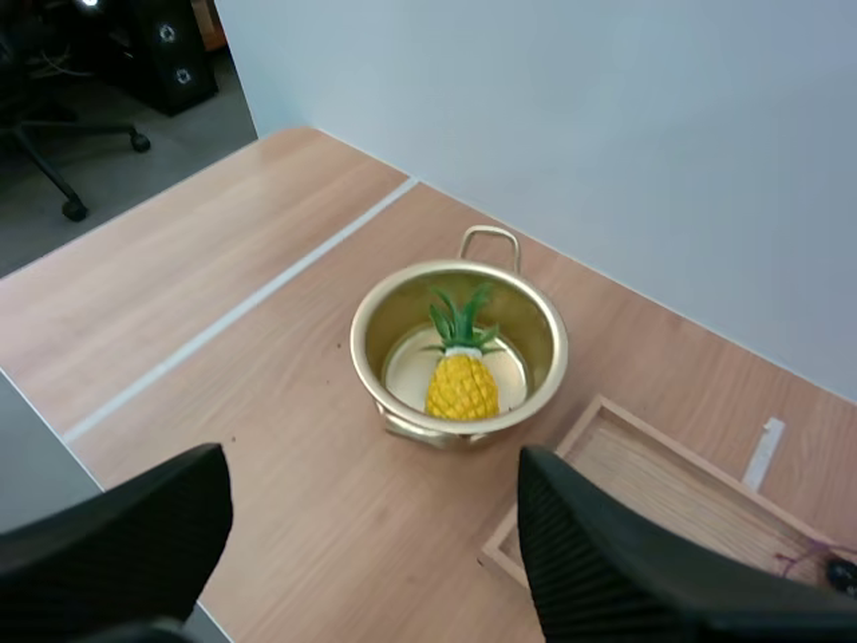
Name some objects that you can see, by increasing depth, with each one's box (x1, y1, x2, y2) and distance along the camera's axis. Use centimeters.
1. black office chair: [0, 445, 233, 643]; 8.0 cm
2. yellow toy pineapple: [424, 284, 499, 421]; 38.4 cm
3. wooden tray: [483, 397, 830, 587]; 39.8 cm
4. gold metal pot: [351, 225, 568, 449]; 44.8 cm
5. small black object: [63, 198, 88, 222]; 158.8 cm
6. black computer tower: [75, 0, 218, 115]; 177.9 cm
7. small black object: [131, 131, 151, 153]; 181.8 cm

